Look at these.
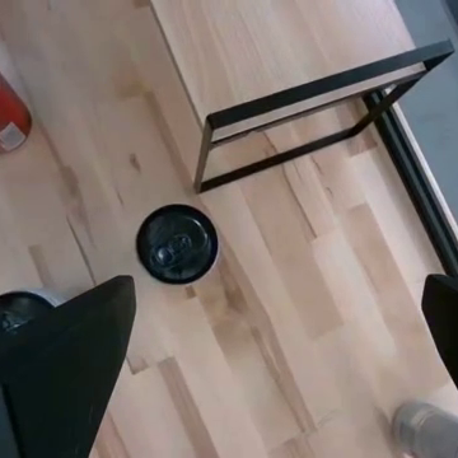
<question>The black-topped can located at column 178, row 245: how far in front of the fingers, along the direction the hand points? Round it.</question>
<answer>6 in</answer>
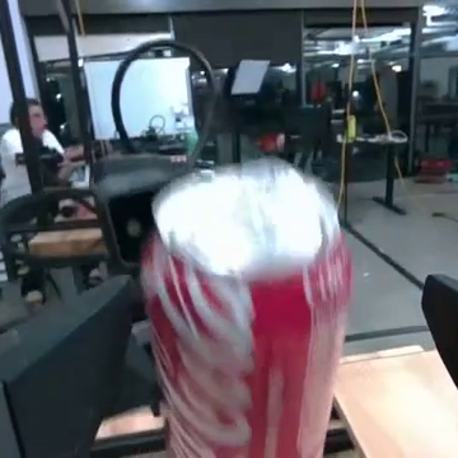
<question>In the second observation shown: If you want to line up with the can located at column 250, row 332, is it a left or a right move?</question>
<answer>Left</answer>
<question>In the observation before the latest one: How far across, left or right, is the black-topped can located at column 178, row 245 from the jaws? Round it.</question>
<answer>Left: 2 in</answer>
